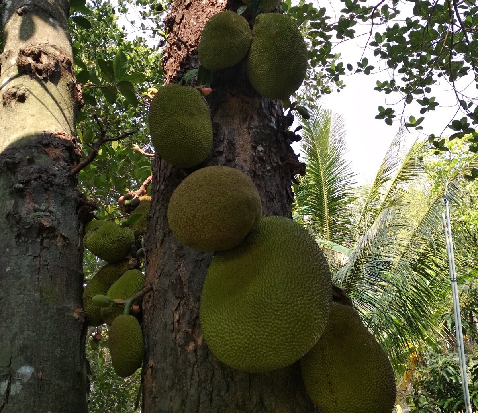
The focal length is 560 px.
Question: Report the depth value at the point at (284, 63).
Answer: The camera is 171.4 centimetres from the point at (284, 63).

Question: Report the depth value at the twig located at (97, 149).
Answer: The camera is 155.5 centimetres from the twig located at (97, 149).

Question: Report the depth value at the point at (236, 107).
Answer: The camera is 174.9 centimetres from the point at (236, 107).

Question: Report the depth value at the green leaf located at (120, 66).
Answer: The camera is 214.7 centimetres from the green leaf located at (120, 66).

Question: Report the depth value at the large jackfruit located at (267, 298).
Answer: The camera is 132.6 centimetres from the large jackfruit located at (267, 298).

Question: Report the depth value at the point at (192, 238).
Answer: The camera is 139.8 centimetres from the point at (192, 238).

